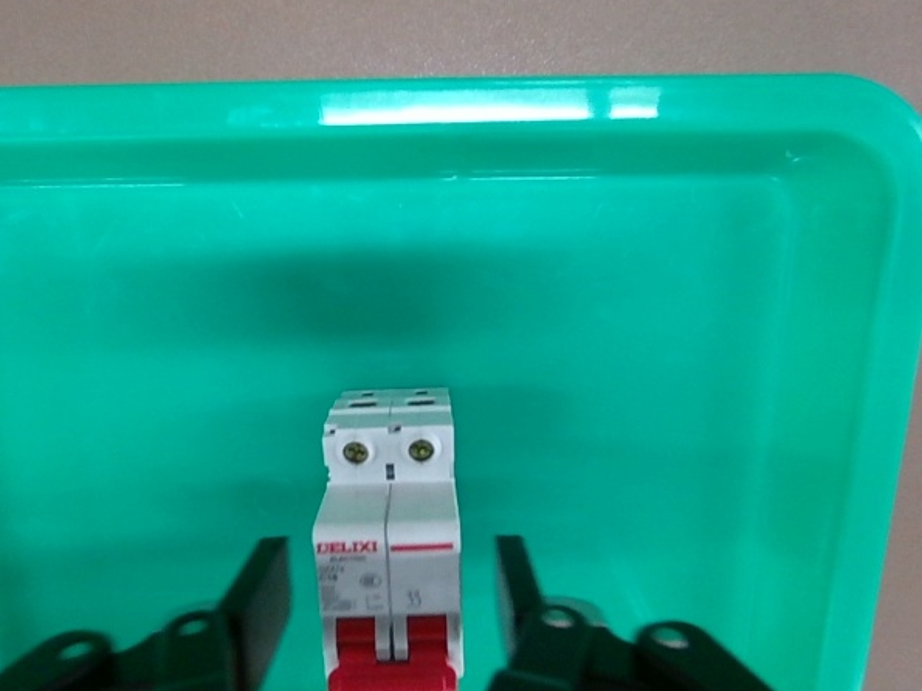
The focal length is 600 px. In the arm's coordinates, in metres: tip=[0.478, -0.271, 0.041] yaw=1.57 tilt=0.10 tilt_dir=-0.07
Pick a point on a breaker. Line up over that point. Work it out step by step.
Breaker: at (386, 561)
Where the gripper would land: (390, 564)
Offset right in the picture ~ 0.000 m
Offset up in the picture ~ 0.011 m
Picture right, in the arm's axes = (cos(yaw), sin(yaw)) = (cos(1.57), sin(1.57)) = (0.001, 1.000)
Picture up, in the arm's axes = (-sin(yaw), cos(yaw)) = (-1.000, 0.001)
Move = offset right * picture right + offset up * picture up = 0.000 * (0.001, 1.000) + 0.011 * (-1.000, 0.001) = (-0.011, 0.000) m
Target = tip + move = (0.478, -0.271) + (-0.011, 0.000) = (0.467, -0.271) m
Length of the move = sqrt((-0.011)**2 + 0.000**2) = 0.011 m
Lined up before moving (within 0.02 m)? 0.011 < 0.02, so yes
